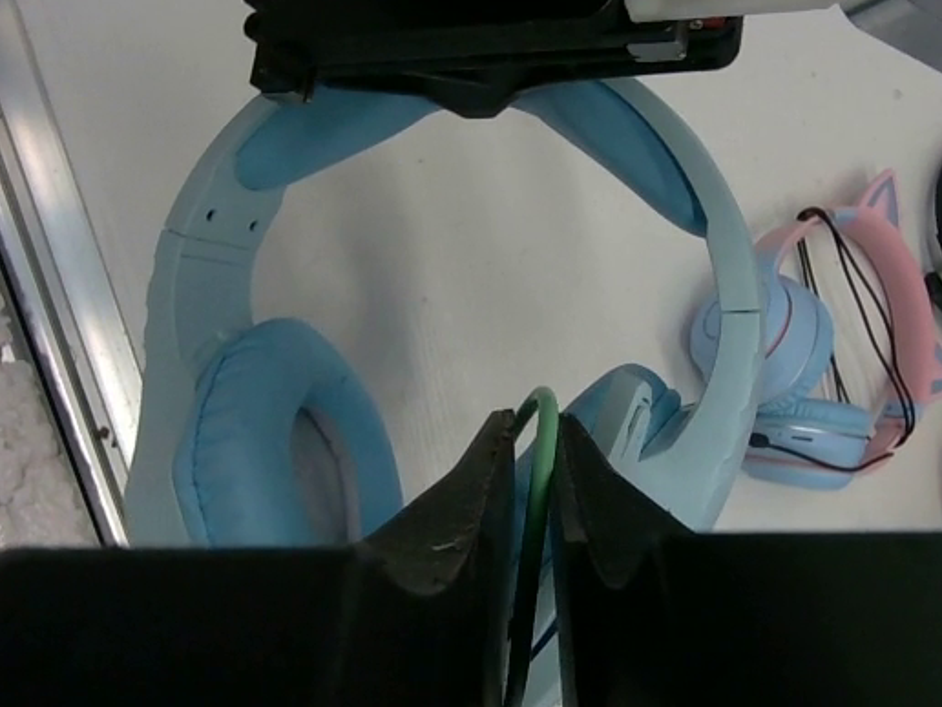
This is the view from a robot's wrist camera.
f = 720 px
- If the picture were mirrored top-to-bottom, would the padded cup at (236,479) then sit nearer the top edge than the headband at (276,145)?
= yes
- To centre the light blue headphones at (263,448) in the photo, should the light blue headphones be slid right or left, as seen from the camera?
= right
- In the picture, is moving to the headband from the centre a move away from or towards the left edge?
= towards
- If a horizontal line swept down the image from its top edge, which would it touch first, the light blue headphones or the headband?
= the headband
